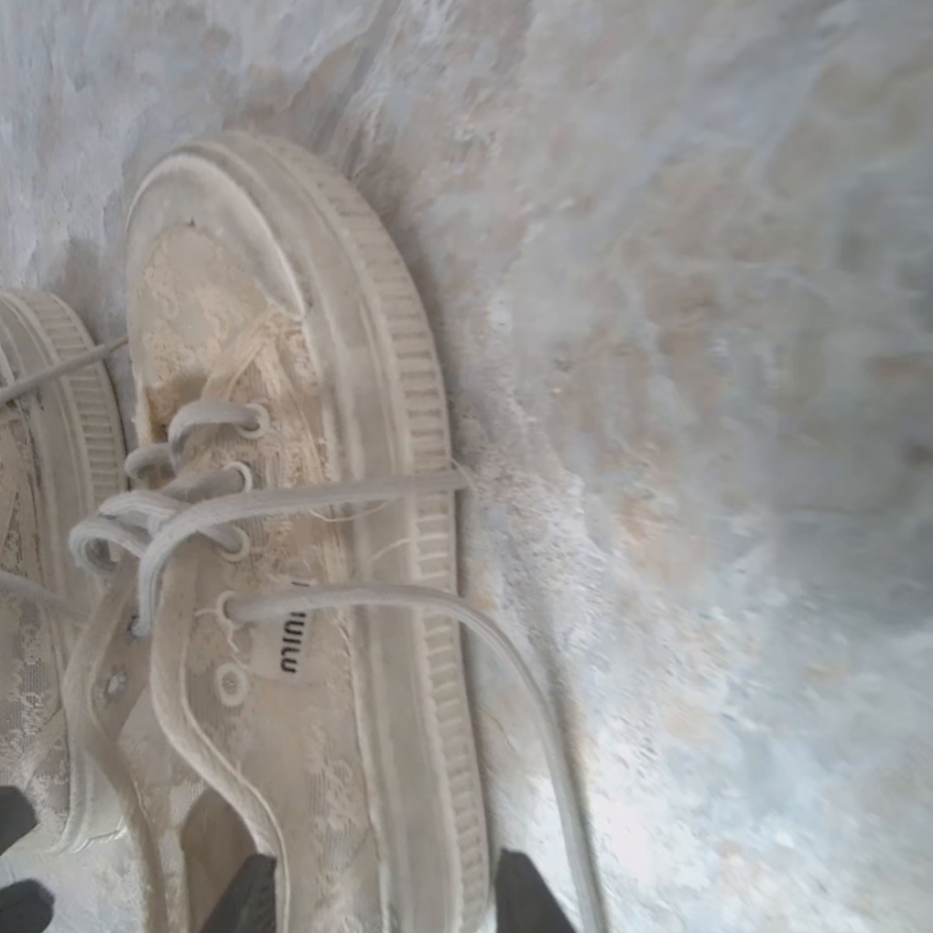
Centering the tool tip on the shoe at <286, 536> calls for a sideways translation of 0.026 m left.
To be level with the shoe at <286, 536>, the gripper must still advance 0.077 m.
Seen from the wrist camera, the shoe at <286, 536> sits off the gripper axis vertically, at 0.016 m up.
